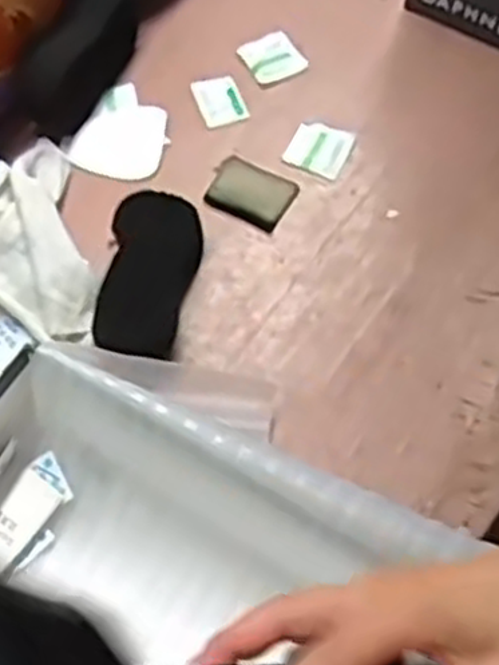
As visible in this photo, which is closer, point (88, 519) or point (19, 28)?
point (88, 519)

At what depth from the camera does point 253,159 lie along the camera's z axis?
715 mm

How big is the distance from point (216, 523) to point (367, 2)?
0.470m

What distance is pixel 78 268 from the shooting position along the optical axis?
64.7 cm

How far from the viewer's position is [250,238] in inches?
27.01

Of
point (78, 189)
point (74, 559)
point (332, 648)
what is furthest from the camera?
point (78, 189)

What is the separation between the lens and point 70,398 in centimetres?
53.2

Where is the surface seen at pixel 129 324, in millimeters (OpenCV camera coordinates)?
(-86, -5, 642)

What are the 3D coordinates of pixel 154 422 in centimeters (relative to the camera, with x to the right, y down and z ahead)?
(-5.5, 5.1, 51.6)

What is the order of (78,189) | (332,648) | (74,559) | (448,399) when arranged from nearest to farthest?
(332,648)
(74,559)
(448,399)
(78,189)

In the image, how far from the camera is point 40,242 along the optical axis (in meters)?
0.645

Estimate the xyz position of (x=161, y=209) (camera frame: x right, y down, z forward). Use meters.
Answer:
(-0.064, -0.086, 0.656)

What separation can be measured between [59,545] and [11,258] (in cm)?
21.2

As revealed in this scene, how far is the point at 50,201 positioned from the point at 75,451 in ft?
0.632

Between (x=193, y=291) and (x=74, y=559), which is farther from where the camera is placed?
(x=193, y=291)

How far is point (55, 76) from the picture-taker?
0.713 m

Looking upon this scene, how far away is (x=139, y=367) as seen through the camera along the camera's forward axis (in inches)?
22.82

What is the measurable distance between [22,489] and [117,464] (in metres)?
0.063

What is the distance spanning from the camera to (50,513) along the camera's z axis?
55.9cm

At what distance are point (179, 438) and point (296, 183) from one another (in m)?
0.265

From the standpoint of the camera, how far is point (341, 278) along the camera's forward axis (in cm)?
66.9

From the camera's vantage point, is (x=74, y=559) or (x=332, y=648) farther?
(x=74, y=559)

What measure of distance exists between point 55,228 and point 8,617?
41.4cm
